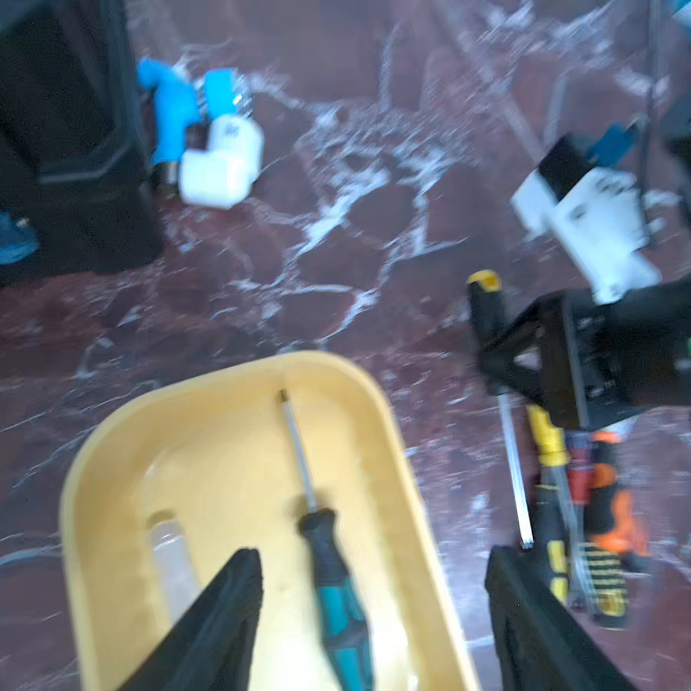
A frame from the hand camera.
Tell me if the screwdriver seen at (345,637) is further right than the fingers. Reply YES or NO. NO.
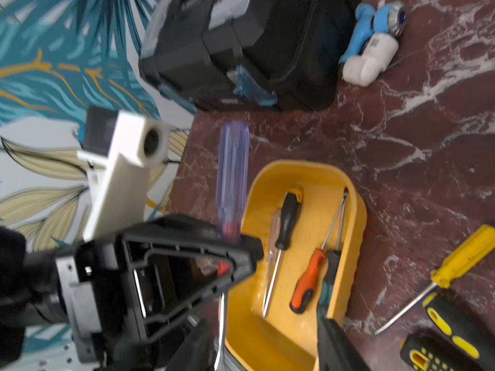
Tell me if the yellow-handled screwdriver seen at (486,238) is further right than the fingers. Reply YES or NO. YES.
